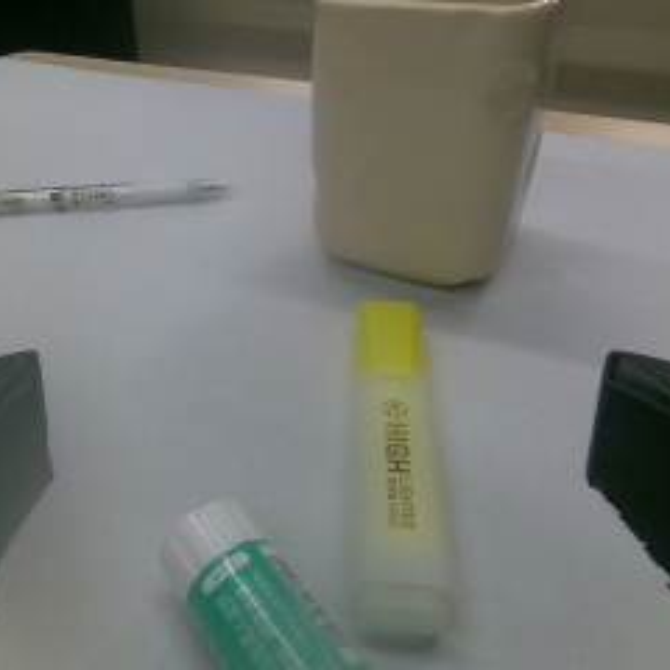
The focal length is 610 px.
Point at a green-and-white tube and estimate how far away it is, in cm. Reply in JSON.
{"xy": [261, 593], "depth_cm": 12.9}
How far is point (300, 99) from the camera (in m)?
0.44
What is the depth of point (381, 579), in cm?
14.3
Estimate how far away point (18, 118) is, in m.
0.44
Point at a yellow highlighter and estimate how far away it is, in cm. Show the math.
Pixel: (397, 467)
Edges: (353, 474), (442, 474)
Span in the image = 442 - 353 = 89 px
Physical span ~ 2.4 cm
Depth = focal length * physical span / span in the image = 610 * 2.4 / 89 = 16.4 cm
